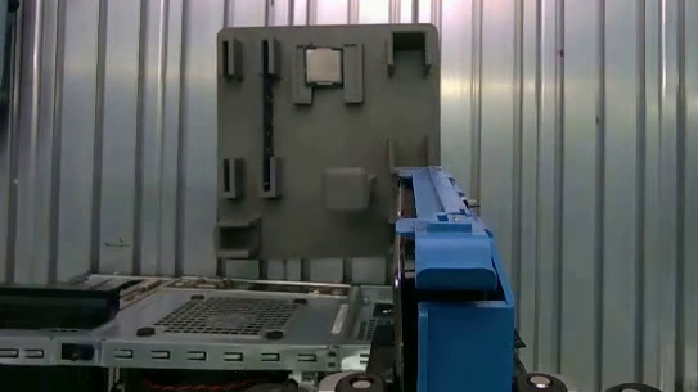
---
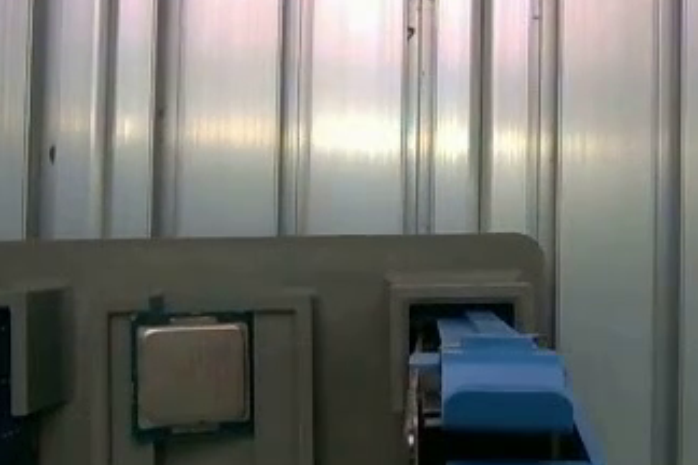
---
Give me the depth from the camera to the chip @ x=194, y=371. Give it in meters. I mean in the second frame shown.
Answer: 0.253
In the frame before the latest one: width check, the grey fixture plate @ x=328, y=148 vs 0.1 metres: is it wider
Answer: Yes.
